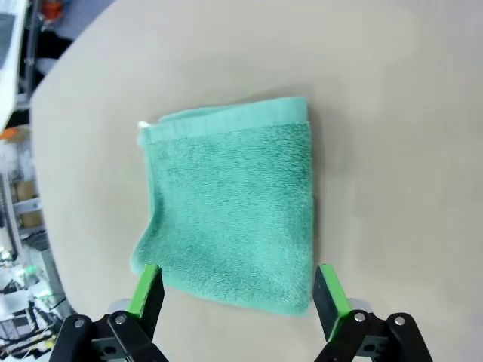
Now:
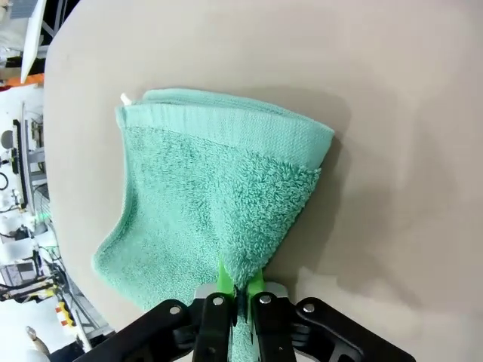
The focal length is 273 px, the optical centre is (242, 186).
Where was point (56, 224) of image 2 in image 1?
[58, 263]
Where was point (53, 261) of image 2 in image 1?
[49, 310]
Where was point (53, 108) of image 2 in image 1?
[47, 151]
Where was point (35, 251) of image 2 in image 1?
[30, 302]
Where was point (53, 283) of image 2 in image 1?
[52, 334]
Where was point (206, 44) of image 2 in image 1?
[204, 76]
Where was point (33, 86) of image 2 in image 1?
[4, 141]
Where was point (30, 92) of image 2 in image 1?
[2, 147]
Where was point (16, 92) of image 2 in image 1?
out of view
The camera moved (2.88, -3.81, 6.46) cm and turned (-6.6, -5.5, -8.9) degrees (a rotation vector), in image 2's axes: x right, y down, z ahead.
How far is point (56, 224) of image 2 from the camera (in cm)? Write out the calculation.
Match in image 1: (58, 263)
Lens distortion: too large to triangulate
Depth by eye ≈ 58.8 cm
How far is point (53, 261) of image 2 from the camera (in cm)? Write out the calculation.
Match in image 1: (49, 310)
Lens distortion: too large to triangulate
Depth by eye ≈ 133.8 cm
